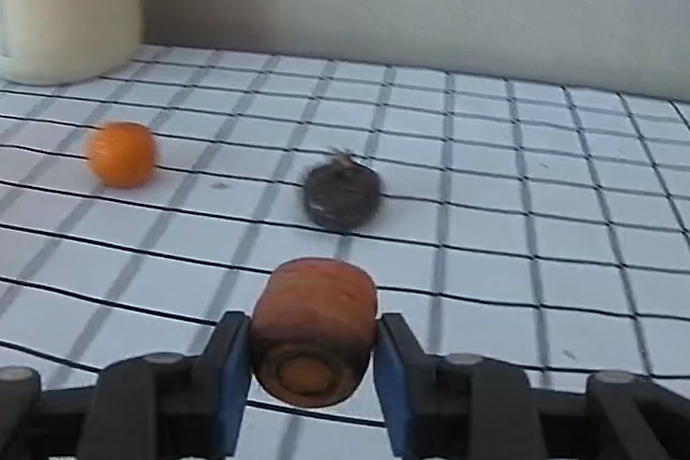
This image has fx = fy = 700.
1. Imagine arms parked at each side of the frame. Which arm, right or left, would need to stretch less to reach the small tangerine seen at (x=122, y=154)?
left
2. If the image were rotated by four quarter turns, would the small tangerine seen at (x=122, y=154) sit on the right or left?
left
